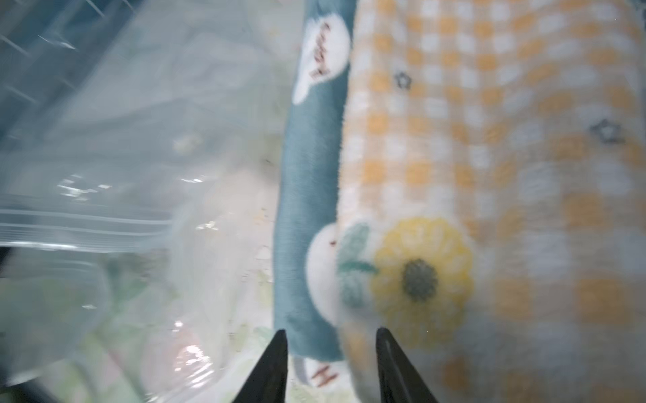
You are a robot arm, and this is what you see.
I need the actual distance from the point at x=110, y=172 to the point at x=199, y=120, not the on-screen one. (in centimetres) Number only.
17.6
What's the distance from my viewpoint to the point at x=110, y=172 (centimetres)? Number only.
39.5
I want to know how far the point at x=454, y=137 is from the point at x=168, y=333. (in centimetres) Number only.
37.8
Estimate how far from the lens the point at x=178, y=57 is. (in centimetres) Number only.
46.1
